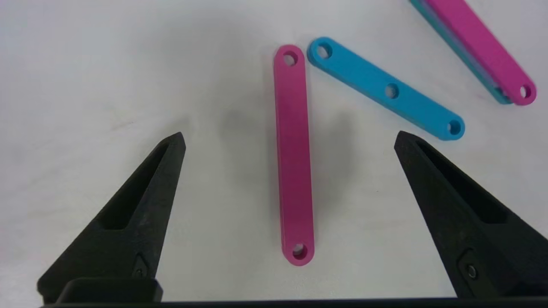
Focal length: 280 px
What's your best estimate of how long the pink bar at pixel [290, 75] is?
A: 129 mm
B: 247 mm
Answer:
A
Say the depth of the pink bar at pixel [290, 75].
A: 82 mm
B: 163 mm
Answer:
B
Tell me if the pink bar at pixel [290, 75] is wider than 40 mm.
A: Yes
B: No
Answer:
B
